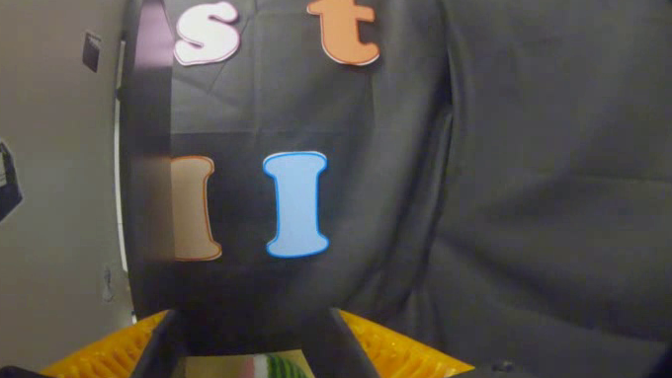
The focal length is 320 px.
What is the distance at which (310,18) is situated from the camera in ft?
2.396

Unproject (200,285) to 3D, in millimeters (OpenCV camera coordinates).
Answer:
(-354, 304, 780)

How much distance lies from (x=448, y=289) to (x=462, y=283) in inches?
2.10

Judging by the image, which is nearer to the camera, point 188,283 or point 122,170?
point 122,170

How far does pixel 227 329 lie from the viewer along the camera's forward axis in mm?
809

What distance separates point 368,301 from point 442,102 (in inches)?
25.31

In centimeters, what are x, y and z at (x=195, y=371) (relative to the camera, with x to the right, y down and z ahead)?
(-34.7, 57.6, 68.4)

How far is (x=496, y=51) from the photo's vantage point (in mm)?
652

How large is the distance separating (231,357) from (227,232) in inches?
17.44

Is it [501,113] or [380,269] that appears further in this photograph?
[380,269]

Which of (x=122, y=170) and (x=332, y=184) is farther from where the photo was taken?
(x=332, y=184)

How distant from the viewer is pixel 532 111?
584 mm

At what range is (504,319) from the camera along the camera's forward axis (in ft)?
1.963

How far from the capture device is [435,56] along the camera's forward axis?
2.536 ft

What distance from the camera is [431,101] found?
30.56 inches

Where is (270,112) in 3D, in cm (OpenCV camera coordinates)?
(-15.2, -21.3, 74.6)

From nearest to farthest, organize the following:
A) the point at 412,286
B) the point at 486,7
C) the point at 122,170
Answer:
the point at 122,170, the point at 486,7, the point at 412,286

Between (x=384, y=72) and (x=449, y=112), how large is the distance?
0.203 meters

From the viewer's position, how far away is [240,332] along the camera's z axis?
81.7 cm

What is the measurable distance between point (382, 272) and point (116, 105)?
0.768 metres

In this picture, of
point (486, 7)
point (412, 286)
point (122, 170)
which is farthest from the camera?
point (412, 286)

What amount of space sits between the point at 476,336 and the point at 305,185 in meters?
0.608

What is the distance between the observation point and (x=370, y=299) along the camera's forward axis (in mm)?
859
